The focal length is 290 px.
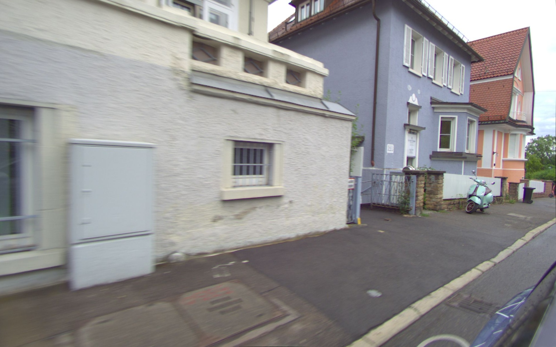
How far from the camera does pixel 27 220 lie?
9.50 ft

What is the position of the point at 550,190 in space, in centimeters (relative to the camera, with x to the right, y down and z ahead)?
(2334, 165, 2434)

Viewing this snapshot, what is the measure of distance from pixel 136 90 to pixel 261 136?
1884 mm

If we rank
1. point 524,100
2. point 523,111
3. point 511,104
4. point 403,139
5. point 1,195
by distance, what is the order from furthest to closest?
point 524,100 > point 523,111 > point 511,104 > point 403,139 > point 1,195

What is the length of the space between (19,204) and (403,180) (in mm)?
9249

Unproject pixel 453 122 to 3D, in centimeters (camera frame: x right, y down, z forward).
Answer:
(851, -217, 1364)

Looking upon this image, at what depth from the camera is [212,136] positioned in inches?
157

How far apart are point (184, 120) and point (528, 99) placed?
32.4m

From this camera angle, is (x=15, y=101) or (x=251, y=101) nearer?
(x=15, y=101)

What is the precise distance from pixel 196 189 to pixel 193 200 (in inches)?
5.8

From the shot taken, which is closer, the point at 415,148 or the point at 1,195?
the point at 1,195

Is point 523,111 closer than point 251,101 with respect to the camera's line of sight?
No

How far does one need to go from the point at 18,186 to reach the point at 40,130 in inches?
26.3

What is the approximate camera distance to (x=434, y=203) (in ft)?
31.5

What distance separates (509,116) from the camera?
19.5 meters

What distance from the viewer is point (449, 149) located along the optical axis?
45.1 ft

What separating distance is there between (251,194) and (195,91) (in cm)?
164

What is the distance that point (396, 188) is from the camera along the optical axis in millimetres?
8978

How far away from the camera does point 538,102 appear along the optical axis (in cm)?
2506

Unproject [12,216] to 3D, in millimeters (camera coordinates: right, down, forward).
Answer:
(-2535, 432, 2786)

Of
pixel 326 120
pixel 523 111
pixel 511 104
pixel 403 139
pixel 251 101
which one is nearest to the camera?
pixel 251 101

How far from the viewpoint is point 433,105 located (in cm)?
1333

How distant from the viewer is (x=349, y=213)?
6479 mm
